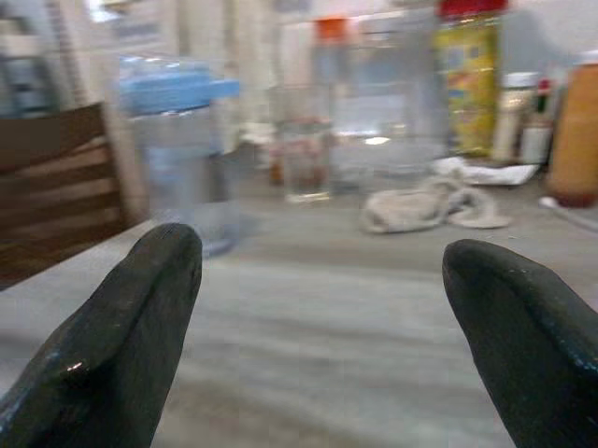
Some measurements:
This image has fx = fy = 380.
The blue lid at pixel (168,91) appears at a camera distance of 32.3 centimetres.
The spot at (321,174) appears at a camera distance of 49.2 centimetres.
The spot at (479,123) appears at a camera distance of 60.4 centimetres.
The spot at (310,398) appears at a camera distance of 21.6 centimetres.
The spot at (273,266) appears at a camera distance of 35.7 centimetres.
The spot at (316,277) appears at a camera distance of 33.2 centimetres.
